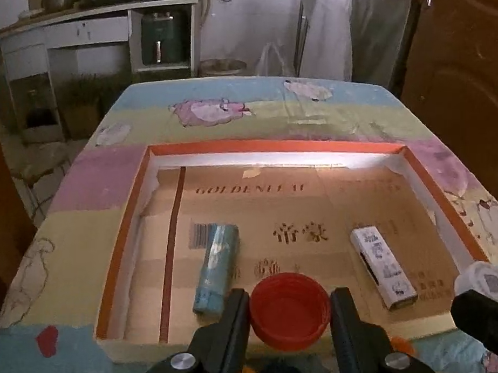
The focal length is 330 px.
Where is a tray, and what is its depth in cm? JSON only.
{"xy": [117, 262], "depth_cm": 21.8}
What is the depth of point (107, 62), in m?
1.567
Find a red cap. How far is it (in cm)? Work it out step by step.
Pixel: (290, 310)
Edge pixels: (290, 272), (290, 351)
Size in the image = 351 − 272 = 79 px
Real size ≈ 3.0 cm
Distance = focal length × real size ÷ size in the image = 330 × 3.0 ÷ 79 = 12.5 cm
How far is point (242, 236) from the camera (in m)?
0.278
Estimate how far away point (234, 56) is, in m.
1.895
